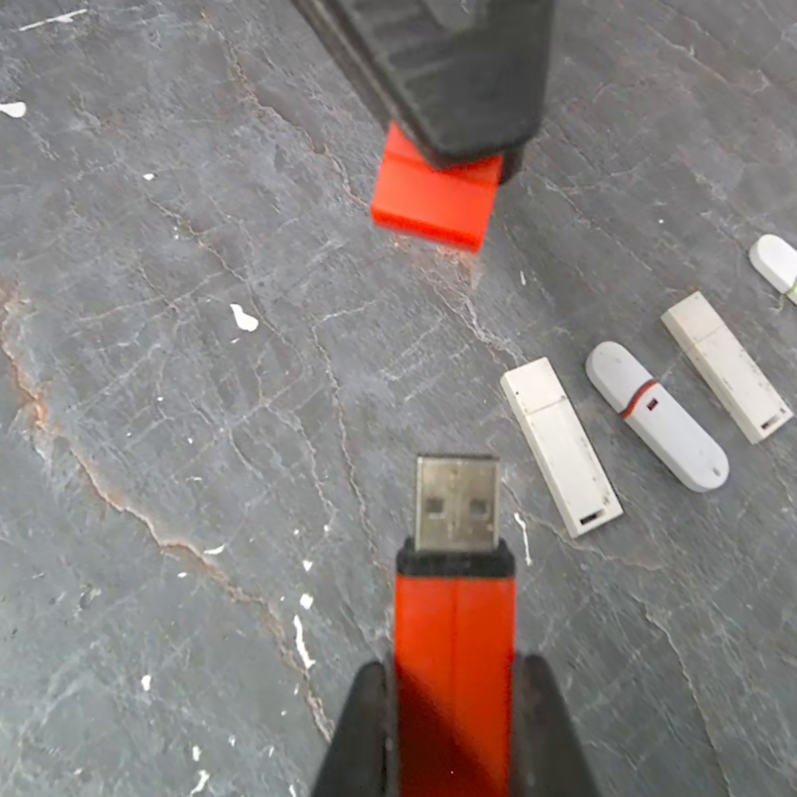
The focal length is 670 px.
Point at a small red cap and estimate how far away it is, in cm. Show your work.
Location: (426, 202)
Opposite edges: (379, 173), (493, 206)
Size in the image = √((493 - 379)² + (206 - 173)²) = 119 px
Actual size ≈ 1.6 cm
Depth = focal length × actual size / size in the image = 670 × 1.6 / 119 = 9.0 cm
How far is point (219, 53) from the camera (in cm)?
27.7
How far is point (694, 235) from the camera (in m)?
0.287
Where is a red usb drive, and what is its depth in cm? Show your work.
Location: (452, 560)
Opposite edges: (395, 658), (512, 660)
Size in the image = √((512 - 395)² + (660 - 658)²) = 117 px
Actual size ≈ 1.6 cm
Depth = focal length × actual size / size in the image = 670 × 1.6 / 117 = 9.2 cm
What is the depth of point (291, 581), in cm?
19.7
